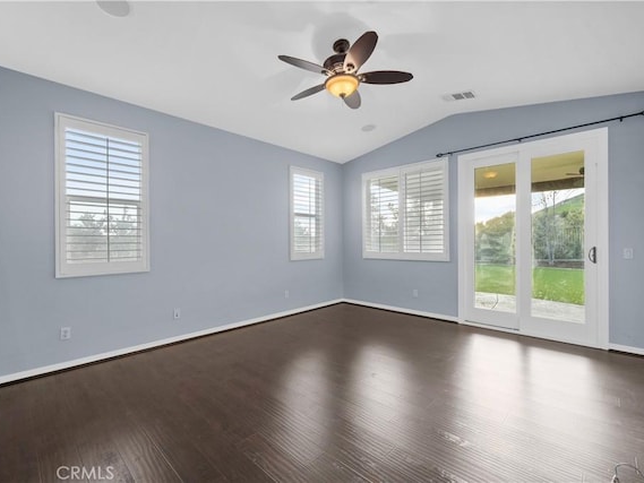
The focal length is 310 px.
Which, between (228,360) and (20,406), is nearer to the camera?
(20,406)

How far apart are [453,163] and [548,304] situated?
7.55 feet

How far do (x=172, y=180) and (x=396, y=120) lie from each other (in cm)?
326

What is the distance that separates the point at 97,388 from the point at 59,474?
3.56ft

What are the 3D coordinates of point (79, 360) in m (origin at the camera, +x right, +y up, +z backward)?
(-2.47, -1.21, -3.08)

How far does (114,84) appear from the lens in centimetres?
308

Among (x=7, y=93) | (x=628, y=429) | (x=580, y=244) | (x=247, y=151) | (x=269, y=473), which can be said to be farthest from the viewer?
(x=247, y=151)

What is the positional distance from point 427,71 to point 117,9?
284 cm

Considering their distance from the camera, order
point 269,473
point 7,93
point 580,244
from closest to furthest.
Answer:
point 269,473
point 7,93
point 580,244

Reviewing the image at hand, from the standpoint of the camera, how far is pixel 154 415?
7.24ft

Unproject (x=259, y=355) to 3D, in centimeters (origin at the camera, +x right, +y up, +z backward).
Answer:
(-69, -127, -337)

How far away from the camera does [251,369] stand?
119 inches

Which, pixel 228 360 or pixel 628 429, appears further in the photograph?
pixel 228 360

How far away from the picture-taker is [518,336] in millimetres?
3968

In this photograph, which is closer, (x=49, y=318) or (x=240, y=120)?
(x=49, y=318)

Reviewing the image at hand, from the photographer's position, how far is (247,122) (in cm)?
420

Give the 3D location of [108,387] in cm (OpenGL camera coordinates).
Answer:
(-186, -127, -263)

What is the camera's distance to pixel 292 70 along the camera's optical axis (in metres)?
3.13

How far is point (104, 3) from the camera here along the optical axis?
2170 mm

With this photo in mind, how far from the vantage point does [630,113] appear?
10.9 ft

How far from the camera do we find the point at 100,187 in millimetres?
3218

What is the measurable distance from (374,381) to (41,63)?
411 cm

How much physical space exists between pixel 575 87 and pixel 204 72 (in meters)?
3.96
